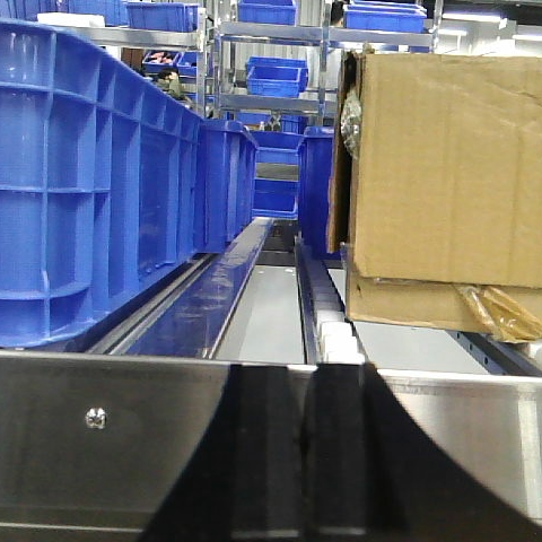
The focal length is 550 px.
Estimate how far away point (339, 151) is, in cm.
41.5
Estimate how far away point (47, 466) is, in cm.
23.0
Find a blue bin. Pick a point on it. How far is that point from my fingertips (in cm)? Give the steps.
Where the fingertips would meet: pixel (301, 391), depth: about 12.0 cm
Blue bin: pixel (69, 164), depth: about 30.2 cm
Forward = object depth - fingertip depth = 30.2 - 12.0 = 18.2 cm
Right of the fingertips: about -12.6 cm
Down from the fingertips: about -7.8 cm
Distance = sqrt(forward^2 + right^2 + down^2) = sqrt(18.2^2 + (-12.6)^2 + (-7.8)^2) = 23.5 cm
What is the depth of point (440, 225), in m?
0.387
